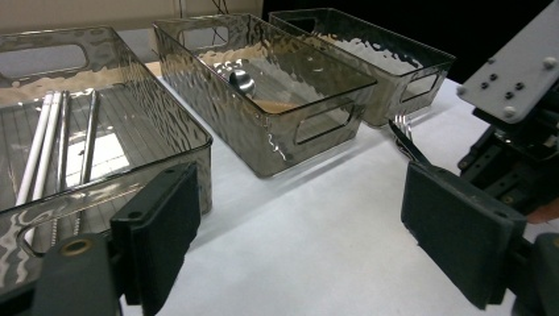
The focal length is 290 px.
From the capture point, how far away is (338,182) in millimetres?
295

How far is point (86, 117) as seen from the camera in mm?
322

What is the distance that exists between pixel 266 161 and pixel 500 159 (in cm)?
19.3

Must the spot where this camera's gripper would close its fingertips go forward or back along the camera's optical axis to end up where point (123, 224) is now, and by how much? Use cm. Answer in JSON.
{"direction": "back", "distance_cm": 4.9}

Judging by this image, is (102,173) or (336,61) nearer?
(102,173)

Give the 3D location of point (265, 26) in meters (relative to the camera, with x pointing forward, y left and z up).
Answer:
(0.443, 0.022, 0.204)

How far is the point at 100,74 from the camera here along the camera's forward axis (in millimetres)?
364

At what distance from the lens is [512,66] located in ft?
0.610

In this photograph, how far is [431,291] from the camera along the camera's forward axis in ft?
0.708

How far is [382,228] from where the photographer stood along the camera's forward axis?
25.7cm

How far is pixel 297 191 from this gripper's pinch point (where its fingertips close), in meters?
0.167

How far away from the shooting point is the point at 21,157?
26.7 centimetres

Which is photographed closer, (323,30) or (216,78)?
(216,78)

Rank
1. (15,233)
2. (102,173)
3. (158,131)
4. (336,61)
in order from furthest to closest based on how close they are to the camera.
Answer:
(336,61) > (158,131) > (102,173) > (15,233)

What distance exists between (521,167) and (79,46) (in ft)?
1.481

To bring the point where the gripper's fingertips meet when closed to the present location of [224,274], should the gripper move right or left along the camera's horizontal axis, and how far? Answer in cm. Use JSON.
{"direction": "left", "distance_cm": 4.9}

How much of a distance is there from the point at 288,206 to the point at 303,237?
0.035 meters

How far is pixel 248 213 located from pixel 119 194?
108mm

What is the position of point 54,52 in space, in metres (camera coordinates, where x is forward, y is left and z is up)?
(0.333, 0.264, 0.125)

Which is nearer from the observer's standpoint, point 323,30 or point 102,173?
point 102,173

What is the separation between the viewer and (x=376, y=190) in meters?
0.293

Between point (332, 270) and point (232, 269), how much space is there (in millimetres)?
76

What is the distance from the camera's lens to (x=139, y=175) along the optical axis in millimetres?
174

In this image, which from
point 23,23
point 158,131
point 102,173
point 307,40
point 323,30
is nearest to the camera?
point 102,173

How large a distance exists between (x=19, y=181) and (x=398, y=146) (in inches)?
15.43

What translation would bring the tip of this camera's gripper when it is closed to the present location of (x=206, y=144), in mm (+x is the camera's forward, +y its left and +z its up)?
(83, 60, 17)

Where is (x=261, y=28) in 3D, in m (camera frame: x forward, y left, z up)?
(0.452, 0.028, 0.206)
